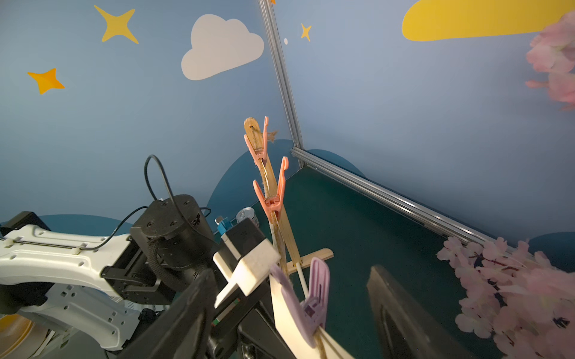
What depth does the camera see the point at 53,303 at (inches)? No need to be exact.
Roughly 14 inches from the viewpoint.

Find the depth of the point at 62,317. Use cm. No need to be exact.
I'd say 36 centimeters.

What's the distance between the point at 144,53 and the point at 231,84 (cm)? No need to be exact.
I'd say 26 centimeters.

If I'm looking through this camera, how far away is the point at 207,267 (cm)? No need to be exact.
Depth: 26 centimeters.

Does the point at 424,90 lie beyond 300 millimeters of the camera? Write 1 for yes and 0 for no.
1

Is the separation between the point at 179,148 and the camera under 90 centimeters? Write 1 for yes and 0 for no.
1

